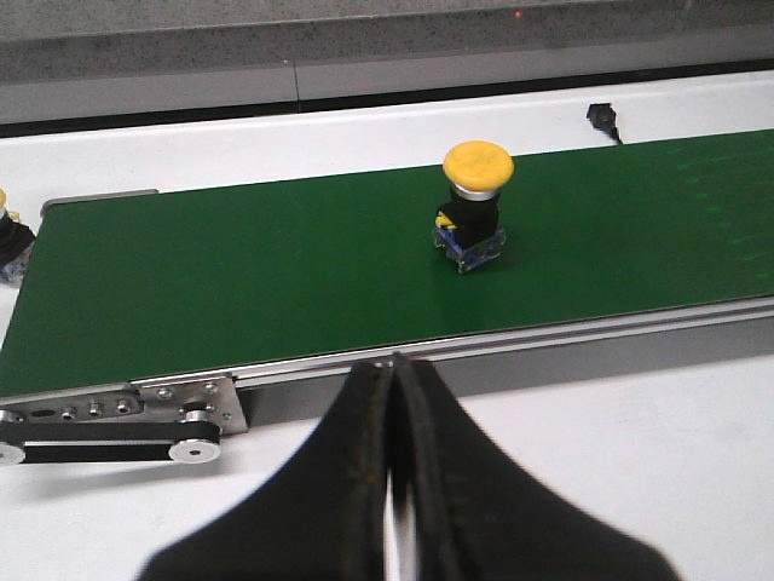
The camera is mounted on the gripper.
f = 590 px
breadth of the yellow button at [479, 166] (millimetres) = 38
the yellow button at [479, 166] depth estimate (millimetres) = 320
